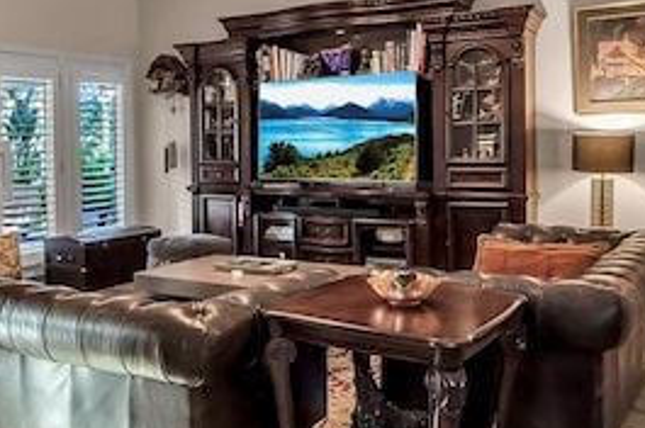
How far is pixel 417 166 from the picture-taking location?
228 inches

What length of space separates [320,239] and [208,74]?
1.89 meters

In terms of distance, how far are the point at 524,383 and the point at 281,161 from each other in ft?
12.2

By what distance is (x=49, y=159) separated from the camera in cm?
679

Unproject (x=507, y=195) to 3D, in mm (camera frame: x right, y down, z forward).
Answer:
(1309, -147, 5537)

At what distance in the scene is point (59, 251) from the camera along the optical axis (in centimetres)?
631

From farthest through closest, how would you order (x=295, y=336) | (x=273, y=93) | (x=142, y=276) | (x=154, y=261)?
(x=273, y=93) → (x=154, y=261) → (x=142, y=276) → (x=295, y=336)

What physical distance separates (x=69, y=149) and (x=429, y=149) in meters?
3.39

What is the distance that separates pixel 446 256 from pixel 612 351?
2.79 m

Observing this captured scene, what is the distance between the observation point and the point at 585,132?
5.51 meters

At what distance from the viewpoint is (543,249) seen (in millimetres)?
4078

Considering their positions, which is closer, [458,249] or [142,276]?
[142,276]

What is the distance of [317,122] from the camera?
617cm

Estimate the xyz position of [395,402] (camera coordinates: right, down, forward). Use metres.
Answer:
(0.27, 0.72, 3.02)

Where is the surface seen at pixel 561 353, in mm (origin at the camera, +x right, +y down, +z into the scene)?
(877, 510, 2931)

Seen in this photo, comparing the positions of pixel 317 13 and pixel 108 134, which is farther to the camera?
pixel 108 134

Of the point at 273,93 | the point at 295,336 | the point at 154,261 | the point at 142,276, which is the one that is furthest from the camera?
the point at 273,93

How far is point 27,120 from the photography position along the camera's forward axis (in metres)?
6.60

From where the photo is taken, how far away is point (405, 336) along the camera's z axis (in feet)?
7.41

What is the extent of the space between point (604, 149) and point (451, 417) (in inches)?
134

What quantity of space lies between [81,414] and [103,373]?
220 millimetres

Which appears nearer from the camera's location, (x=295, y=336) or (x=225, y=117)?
(x=295, y=336)

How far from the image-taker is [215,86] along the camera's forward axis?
266 inches
